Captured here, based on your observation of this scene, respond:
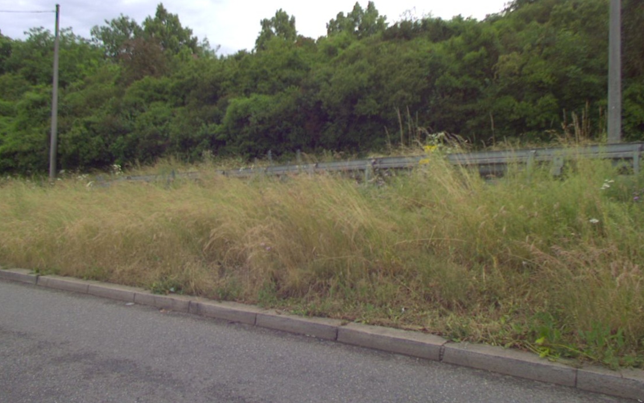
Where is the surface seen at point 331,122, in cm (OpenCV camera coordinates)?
(42, -379, 2884)

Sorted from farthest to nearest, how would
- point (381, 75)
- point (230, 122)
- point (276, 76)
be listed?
point (276, 76), point (230, 122), point (381, 75)

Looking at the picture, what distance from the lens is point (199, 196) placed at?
983 cm

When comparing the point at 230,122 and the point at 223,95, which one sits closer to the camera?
the point at 230,122

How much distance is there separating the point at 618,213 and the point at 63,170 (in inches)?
1389

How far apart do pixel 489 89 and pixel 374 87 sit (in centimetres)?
500

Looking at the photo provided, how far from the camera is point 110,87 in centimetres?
4237

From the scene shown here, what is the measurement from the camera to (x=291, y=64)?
111 ft

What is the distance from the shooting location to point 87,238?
29.7ft

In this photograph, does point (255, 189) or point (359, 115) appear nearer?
point (255, 189)

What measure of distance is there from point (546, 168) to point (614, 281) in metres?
2.80

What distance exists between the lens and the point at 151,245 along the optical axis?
864 centimetres

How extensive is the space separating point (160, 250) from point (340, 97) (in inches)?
720

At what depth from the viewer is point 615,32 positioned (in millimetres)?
19685

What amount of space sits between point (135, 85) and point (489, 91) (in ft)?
72.9

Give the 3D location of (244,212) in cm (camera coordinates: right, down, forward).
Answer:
(-118, 17, 869)

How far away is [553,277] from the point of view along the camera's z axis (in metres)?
5.66

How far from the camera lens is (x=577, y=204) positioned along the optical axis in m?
6.56

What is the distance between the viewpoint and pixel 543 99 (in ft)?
71.0

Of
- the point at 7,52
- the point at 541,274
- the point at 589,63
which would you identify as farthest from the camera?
the point at 7,52

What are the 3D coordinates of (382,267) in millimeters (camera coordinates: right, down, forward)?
(653, 707, 6577)

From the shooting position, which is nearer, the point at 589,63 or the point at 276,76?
the point at 589,63

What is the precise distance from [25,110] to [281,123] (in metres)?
23.3
